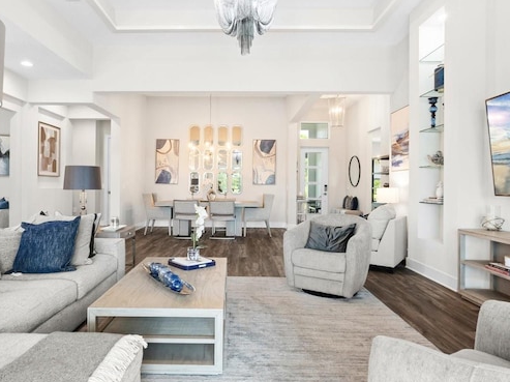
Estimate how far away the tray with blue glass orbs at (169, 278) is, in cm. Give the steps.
Endpoints: (148, 263), (190, 293)
Physical span ≈ 33.9 cm
Apparent span = sqrt((190 - 148)^2 + (293 - 263)^2) = 52 px
Focal length ≈ 350 px
Distance from the camera = focal length * physical span / apparent span = 350 * 33.9 / 52 = 228.2 cm
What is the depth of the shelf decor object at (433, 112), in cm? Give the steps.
Endpoints: (432, 96), (432, 128)
Physical span ≈ 38.5 cm
Apparent span = 128 - 96 = 32 px
Distance from the camera = focal length * physical span / apparent span = 350 * 38.5 / 32 = 421.1 cm
